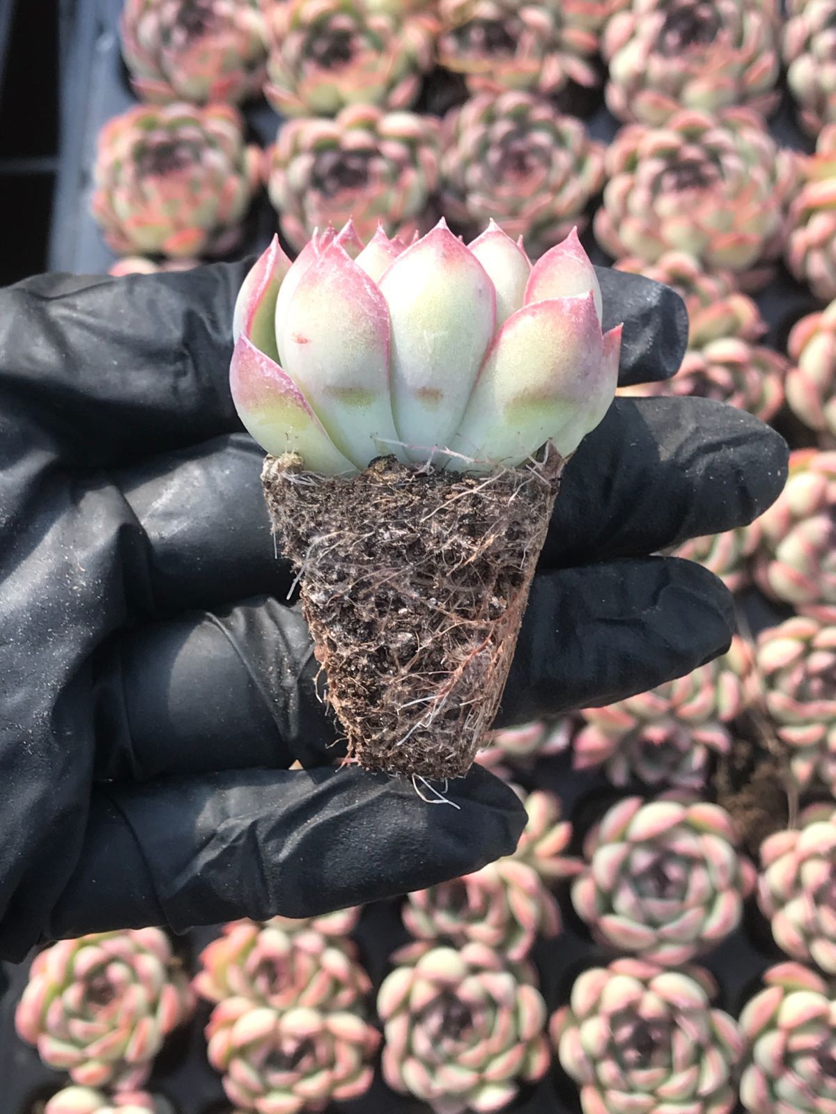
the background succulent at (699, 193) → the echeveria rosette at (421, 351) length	14.5 centimeters
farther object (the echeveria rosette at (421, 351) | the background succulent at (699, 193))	the background succulent
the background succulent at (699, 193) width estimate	4.2 centimeters
